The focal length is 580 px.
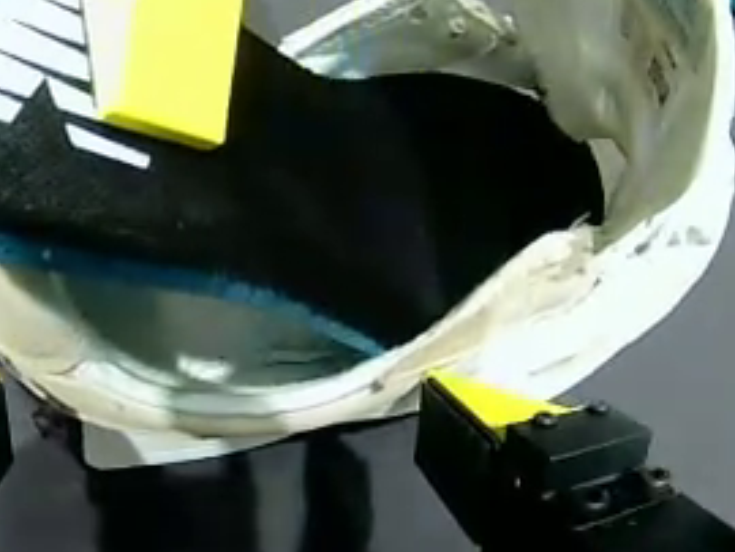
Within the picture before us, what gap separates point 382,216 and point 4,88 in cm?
8.0

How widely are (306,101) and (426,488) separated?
5.87 inches

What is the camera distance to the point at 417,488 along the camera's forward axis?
20.0 cm

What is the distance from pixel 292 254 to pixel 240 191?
1.3 cm

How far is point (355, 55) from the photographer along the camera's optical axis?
14.1 centimetres

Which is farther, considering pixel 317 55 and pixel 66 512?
pixel 66 512

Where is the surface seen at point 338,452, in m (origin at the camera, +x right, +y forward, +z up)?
(-0.007, 0.198, -0.062)

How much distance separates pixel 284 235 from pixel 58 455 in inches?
5.67

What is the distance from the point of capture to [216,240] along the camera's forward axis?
0.240 feet

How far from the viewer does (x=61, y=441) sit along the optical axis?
175mm

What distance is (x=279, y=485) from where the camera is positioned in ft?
0.62

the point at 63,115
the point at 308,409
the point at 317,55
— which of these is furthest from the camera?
the point at 317,55

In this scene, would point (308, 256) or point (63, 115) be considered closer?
point (63, 115)

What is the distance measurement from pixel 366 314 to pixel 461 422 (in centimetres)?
2.6

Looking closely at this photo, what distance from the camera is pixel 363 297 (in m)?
0.10

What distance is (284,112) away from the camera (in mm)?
98

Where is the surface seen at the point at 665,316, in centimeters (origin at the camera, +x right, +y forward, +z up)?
(14.1, 24.5, -2.4)

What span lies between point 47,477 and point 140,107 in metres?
0.16

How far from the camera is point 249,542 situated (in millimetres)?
181

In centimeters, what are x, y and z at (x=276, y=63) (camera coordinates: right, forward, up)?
(-1.6, 10.2, 4.0)

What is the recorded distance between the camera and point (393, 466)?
20.0 centimetres

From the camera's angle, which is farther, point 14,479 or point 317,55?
point 14,479

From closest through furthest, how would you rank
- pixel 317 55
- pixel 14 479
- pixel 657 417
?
1. pixel 317 55
2. pixel 14 479
3. pixel 657 417
